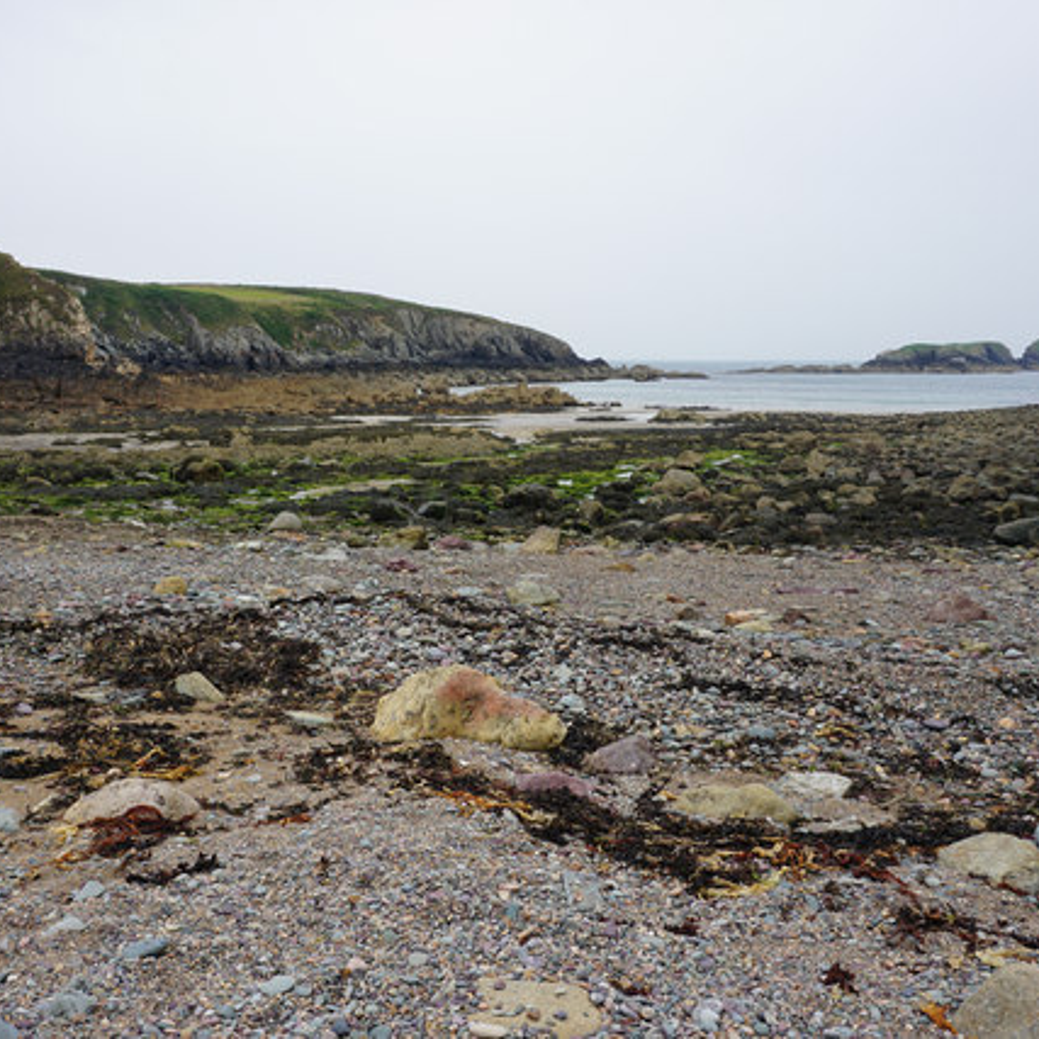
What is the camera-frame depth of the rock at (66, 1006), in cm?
335.4
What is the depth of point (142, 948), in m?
3.783
